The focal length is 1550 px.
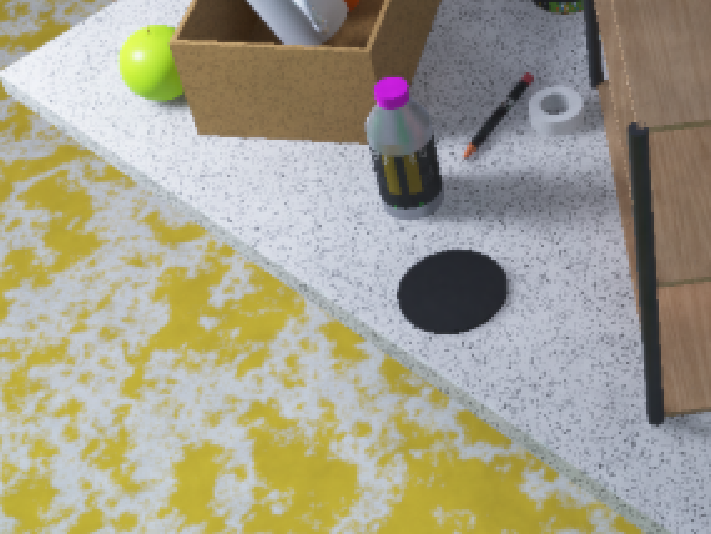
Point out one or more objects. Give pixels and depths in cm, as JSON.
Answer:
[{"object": "coaster", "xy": [452, 290], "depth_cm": 140.0}]

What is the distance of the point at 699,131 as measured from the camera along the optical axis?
4.118 feet

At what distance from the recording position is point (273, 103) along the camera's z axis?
1.551 m

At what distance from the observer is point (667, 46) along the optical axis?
1.093 metres

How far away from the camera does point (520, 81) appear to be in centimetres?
157.3

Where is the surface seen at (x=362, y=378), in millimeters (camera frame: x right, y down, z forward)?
(13, 165, 2374)

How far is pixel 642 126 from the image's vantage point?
1040 millimetres

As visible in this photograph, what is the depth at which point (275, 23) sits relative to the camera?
1.569 metres

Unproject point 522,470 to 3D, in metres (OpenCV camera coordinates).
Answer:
(0.235, 0.286, 2.206)

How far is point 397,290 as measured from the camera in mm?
1412

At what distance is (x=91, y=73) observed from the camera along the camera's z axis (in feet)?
5.617
